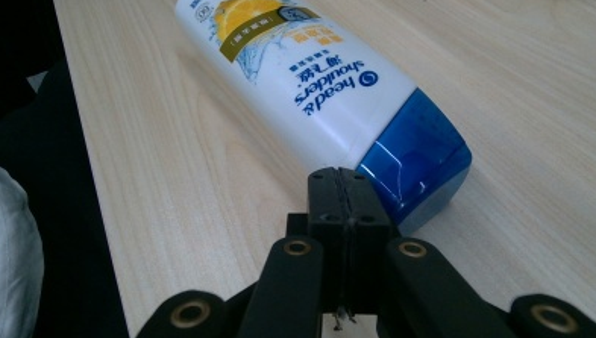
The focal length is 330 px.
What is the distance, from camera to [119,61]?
216mm

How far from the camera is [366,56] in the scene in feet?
0.429

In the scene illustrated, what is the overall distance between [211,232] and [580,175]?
0.148 meters

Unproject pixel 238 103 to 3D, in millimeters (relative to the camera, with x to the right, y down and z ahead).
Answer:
(-31, -35, 177)

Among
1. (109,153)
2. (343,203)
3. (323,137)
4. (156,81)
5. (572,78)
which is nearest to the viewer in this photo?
(343,203)

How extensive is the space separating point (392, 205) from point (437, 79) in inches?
3.59

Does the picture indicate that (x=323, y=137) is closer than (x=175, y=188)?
Yes

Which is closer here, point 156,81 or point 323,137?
point 323,137

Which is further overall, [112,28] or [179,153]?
[112,28]

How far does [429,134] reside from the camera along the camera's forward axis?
10.9 centimetres

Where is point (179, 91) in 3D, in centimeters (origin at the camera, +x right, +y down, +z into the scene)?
(-6.8, -4.4, 19.0)

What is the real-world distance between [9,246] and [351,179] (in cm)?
22.9

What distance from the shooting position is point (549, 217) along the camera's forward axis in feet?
0.385

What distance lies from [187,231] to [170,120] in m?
0.068

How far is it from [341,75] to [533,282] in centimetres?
9.7

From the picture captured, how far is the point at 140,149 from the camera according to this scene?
0.173 metres

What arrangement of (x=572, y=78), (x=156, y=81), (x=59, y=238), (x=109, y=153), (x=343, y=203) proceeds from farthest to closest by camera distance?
(x=59, y=238) → (x=156, y=81) → (x=109, y=153) → (x=572, y=78) → (x=343, y=203)

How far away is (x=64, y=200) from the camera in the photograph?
245 millimetres

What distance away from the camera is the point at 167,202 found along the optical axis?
0.153 meters

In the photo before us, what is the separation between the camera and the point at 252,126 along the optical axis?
6.57 inches

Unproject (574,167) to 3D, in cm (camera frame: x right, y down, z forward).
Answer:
(10.7, -0.1, 12.5)

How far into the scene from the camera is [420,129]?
110mm

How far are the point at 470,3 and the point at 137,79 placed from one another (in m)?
0.199
